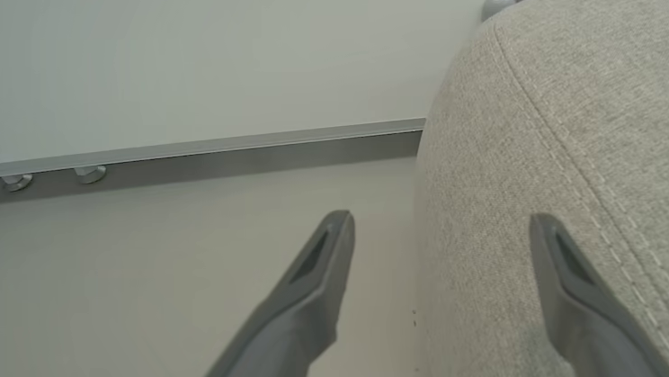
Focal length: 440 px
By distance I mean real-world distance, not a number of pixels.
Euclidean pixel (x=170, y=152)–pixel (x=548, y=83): 510 mm
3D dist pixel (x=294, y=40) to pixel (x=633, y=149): 429 mm
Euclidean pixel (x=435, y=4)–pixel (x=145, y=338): 475 mm
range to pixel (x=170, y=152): 599 mm
